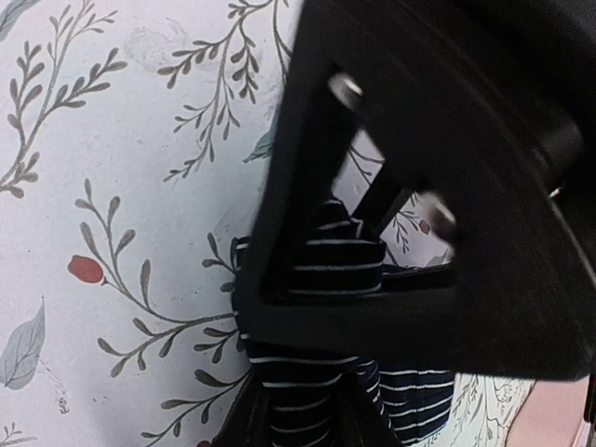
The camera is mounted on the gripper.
So how far away from us is the spot at (327, 119) in this picture (inches)?
2.1 in
So how far away from us is the spot at (101, 19) in this picture (inches)?
3.0 in
So how far away from us is the spot at (250, 60) in this picture (inches)?
4.1 in
So how far away from us is the spot at (386, 258) in this picture (inches)?
5.4 in
